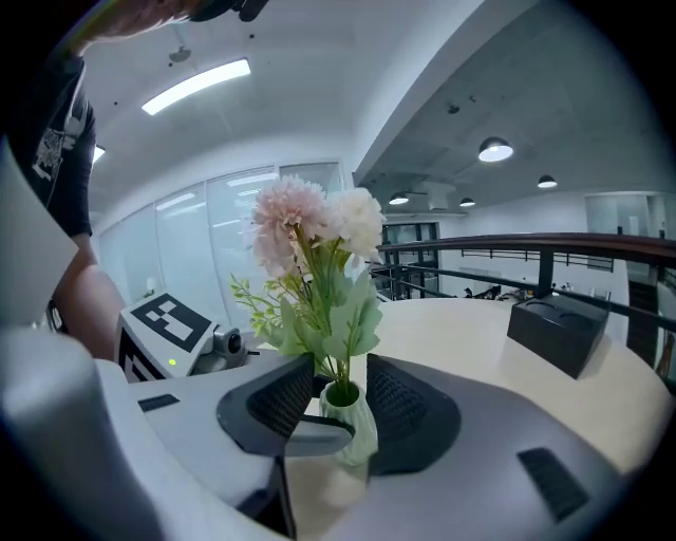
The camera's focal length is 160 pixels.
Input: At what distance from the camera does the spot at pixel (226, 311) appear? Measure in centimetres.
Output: 212.1 cm
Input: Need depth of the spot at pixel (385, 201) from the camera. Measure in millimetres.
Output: 3928 mm
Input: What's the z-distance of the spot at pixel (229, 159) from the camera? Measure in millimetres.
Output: 1767 mm
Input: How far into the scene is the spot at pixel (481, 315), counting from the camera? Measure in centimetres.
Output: 38.2 cm
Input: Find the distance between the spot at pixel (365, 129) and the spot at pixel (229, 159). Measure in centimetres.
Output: 193.1 cm
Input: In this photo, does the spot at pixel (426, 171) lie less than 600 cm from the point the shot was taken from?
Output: yes
